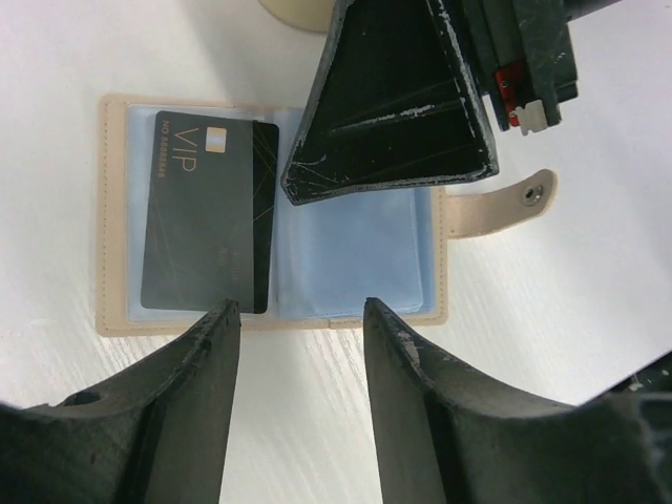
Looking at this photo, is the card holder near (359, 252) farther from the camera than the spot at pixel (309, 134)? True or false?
true
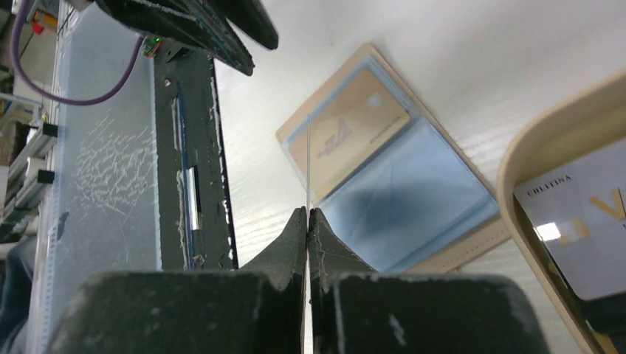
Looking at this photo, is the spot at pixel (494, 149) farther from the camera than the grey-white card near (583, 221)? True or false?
true
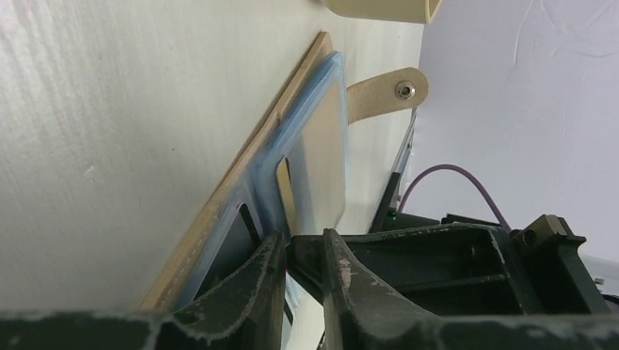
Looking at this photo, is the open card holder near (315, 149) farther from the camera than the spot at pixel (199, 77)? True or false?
true
